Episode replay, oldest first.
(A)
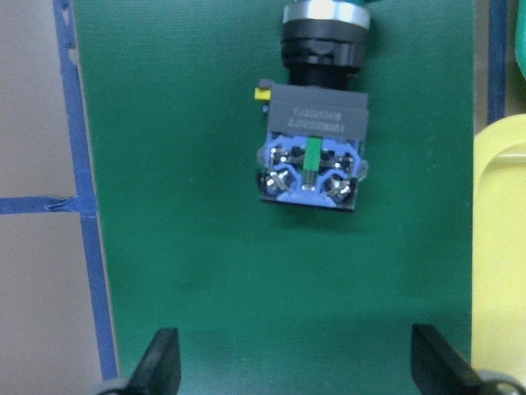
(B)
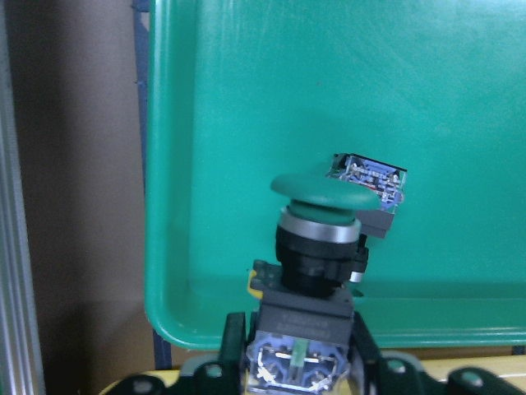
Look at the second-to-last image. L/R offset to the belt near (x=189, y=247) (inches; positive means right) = -1.7
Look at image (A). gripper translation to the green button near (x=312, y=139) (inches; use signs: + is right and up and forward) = (0.1, 3.2, -1.1)
